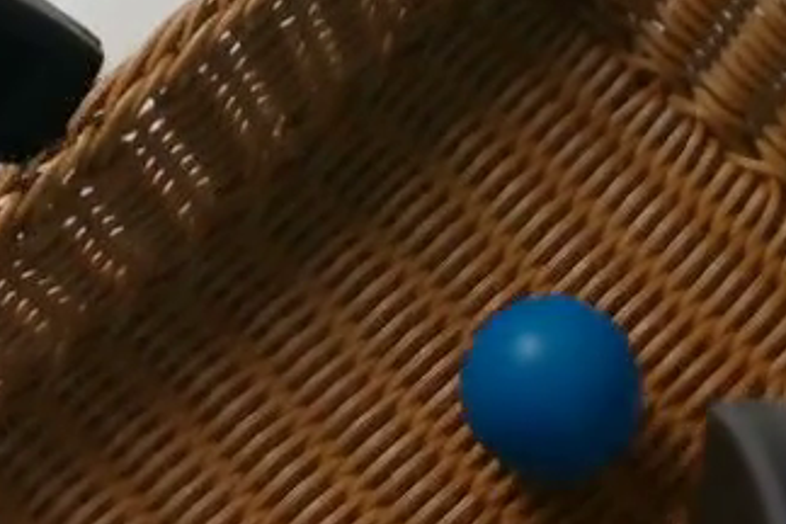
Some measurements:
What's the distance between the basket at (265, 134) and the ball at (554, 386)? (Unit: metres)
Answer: 0.11 metres.
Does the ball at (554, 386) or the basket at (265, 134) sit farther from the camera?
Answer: The basket.
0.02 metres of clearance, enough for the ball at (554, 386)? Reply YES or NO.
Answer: NO.
